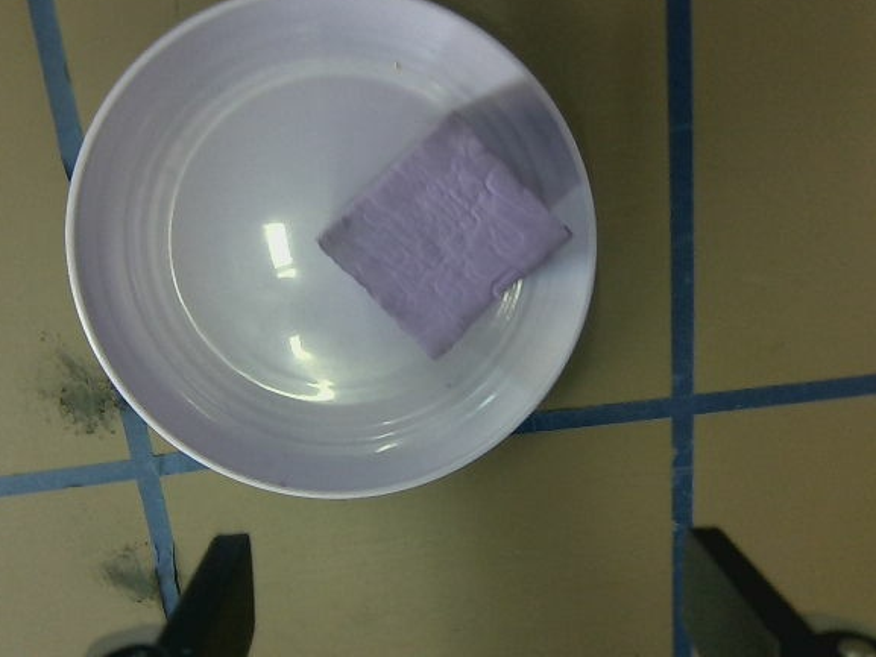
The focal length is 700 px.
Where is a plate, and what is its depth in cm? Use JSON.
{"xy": [236, 140], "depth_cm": 27.2}
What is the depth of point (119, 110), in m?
0.251
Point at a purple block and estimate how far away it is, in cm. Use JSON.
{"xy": [448, 231], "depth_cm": 22.7}
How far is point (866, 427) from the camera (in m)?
0.316
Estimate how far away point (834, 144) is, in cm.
28.4
